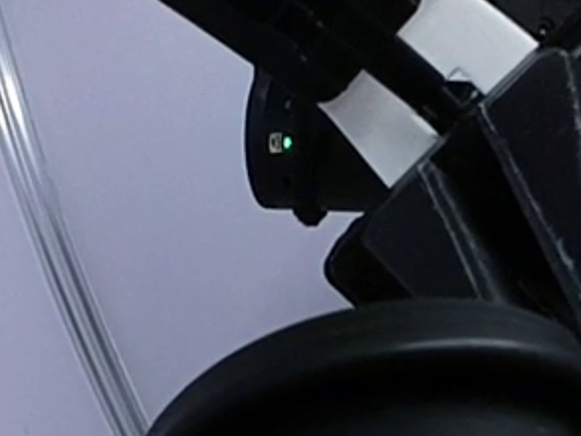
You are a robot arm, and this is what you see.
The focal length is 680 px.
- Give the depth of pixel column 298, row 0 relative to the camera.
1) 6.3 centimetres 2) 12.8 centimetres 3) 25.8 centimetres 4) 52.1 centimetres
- 2
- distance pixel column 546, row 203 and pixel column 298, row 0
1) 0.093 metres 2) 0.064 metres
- 2
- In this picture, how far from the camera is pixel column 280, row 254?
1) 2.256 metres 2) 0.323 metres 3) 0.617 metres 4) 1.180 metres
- 3
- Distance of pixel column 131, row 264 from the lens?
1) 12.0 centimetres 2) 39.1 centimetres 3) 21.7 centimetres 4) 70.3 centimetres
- 4
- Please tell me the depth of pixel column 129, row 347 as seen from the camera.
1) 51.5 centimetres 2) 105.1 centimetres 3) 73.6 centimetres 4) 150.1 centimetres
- 3
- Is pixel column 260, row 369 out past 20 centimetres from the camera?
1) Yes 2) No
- 2
